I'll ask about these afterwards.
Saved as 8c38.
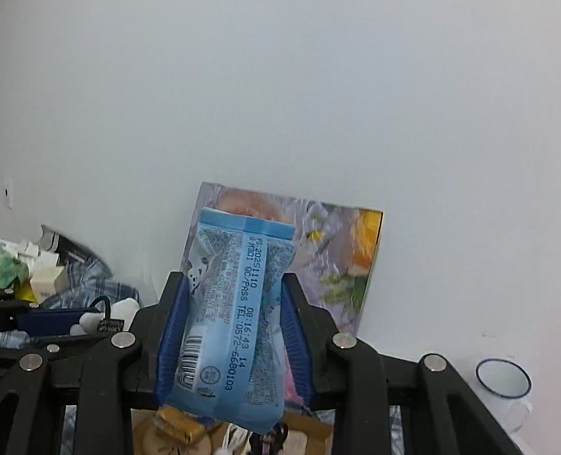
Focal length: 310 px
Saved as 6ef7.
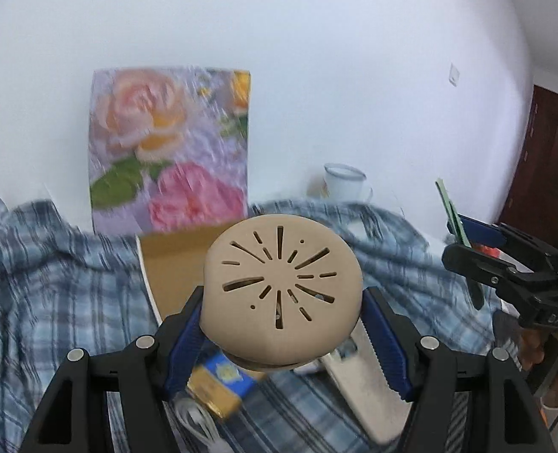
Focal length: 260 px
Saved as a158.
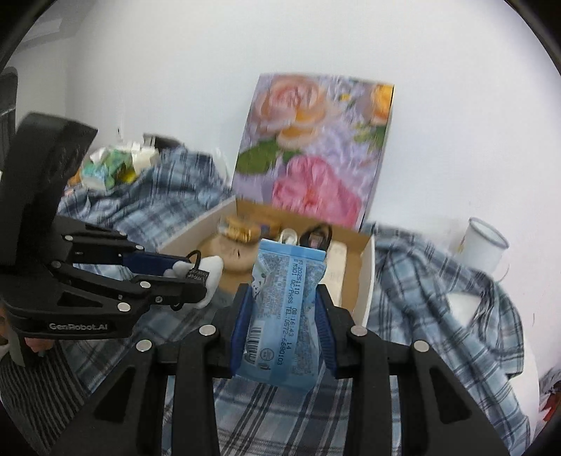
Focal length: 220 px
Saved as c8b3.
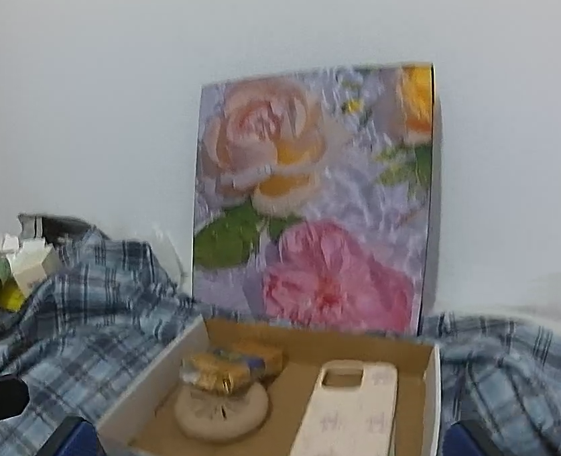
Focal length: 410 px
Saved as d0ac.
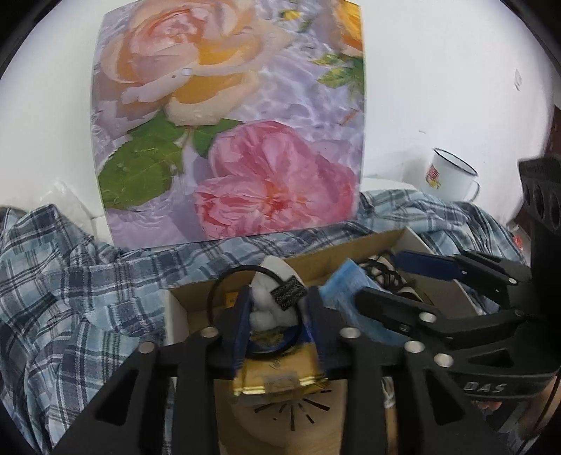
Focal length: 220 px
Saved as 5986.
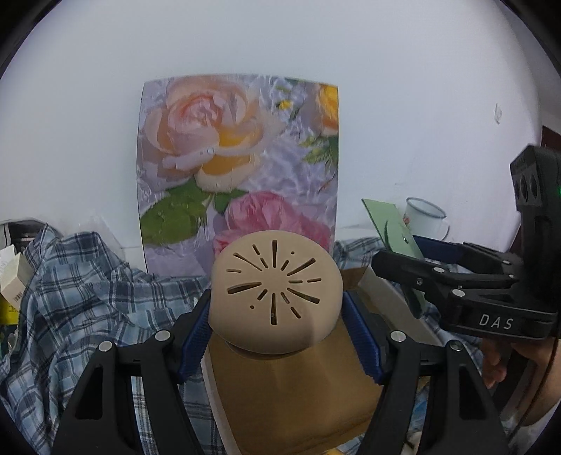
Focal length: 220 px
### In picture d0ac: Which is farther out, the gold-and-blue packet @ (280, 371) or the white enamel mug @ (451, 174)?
The white enamel mug.

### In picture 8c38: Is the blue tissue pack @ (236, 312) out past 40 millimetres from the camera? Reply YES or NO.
YES.

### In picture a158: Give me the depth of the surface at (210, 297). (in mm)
~153 millimetres.

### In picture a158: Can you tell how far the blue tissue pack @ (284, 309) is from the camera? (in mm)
~89 millimetres.

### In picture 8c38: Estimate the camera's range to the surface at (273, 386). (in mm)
~87 millimetres.

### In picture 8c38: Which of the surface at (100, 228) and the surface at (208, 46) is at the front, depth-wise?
The surface at (208, 46).

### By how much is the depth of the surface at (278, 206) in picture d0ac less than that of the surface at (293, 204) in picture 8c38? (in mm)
235 millimetres.

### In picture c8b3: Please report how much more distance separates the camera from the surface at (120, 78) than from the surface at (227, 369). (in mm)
~293 millimetres.

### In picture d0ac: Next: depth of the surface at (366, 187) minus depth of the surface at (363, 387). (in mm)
~306 millimetres.

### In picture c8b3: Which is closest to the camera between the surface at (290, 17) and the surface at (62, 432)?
The surface at (62, 432).

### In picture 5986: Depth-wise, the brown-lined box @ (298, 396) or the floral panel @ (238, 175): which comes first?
The brown-lined box.

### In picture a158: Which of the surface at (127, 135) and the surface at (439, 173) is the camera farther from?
The surface at (127, 135).

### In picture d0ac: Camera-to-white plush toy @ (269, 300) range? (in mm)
~120 millimetres.

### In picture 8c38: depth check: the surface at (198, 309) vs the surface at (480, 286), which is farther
The surface at (480, 286).

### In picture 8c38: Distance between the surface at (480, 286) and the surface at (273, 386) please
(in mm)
~484 millimetres.

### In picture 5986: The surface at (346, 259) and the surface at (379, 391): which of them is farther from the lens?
The surface at (346, 259).

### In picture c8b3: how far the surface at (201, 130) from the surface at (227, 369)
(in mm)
~333 millimetres.

